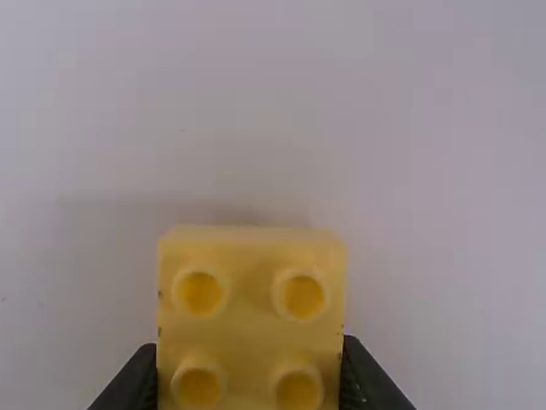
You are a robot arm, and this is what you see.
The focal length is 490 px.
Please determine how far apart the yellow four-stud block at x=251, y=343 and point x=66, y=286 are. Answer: ~2.1 inches.
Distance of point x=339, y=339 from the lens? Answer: ~3.2 inches.
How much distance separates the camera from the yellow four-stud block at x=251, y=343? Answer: ~3.2 inches.
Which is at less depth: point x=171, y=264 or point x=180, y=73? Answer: Point x=171, y=264.
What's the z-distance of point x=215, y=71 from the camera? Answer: ~4.4 inches.
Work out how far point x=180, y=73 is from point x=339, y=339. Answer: ~2.7 inches.
